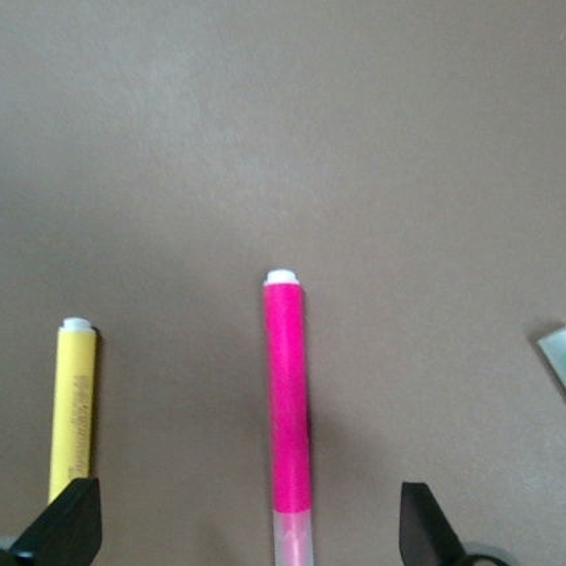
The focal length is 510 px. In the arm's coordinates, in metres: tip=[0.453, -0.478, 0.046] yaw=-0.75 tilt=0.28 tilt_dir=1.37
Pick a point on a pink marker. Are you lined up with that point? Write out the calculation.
Pink marker: pixel (281, 293)
Going straight down, the gripper lands at: (273, 490)
Gap right in the image ≈ 0.006 m
Gap up in the image ≈ 0.078 m
Image right, in the arm's axes = (cos(yaw), sin(yaw)) = (cos(-0.75), sin(-0.75)) = (0.732, -0.682)
Image up, in the arm's axes = (-sin(yaw), cos(yaw)) = (0.682, 0.732)
Move = gap right * image right + gap up * image up = 0.006 * (0.732, -0.682) + 0.078 * (0.682, 0.732) = (0.058, 0.053) m
Goal = tip + move = (0.453, -0.478) + (0.058, 0.053) = (0.511, -0.425) m
Distance to move = sqrt(0.058^2 + 0.053^2) = 0.079 m
Lined up (within 0.02 m)? 0.079 >= 0.02, so no
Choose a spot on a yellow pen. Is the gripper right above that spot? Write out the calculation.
Yellow pen: pixel (75, 337)
Going straight down, the gripper lands at: (273, 490)
Gap right in the image ≈ -0.085 m
Gap up in the image ≈ 0.064 m
Image right, in the arm's axes = (cos(yaw), sin(yaw)) = (cos(-0.75), sin(-0.75)) = (0.732, -0.682)
Image up, in the arm's axes = (-sin(yaw), cos(yaw)) = (0.682, 0.732)
Move = gap right * image right + gap up * image up = -0.085 * (0.732, -0.682) + 0.064 * (0.682, 0.732) = (-0.019, 0.105) m
Goal = tip + move = (0.453, -0.478) + (-0.019, 0.105) = (0.434, -0.373) m
Distance to move = sqrt((-0.019)^2 + 0.105^2) = 0.107 m
Lined up (within 0.02 m)? 0.107 >= 0.02, so no
